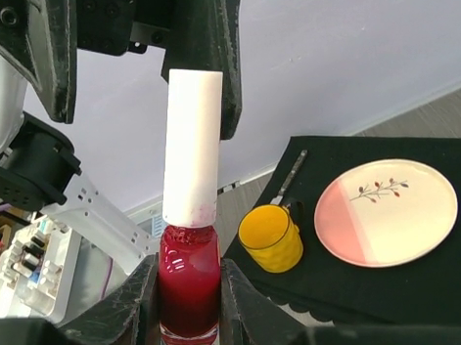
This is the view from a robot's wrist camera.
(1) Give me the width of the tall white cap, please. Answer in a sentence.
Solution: I'd put it at 1.5 cm.
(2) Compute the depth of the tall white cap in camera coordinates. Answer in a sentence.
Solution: Its depth is about 9.9 cm.
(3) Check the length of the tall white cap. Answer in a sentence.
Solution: My estimate is 4.3 cm.
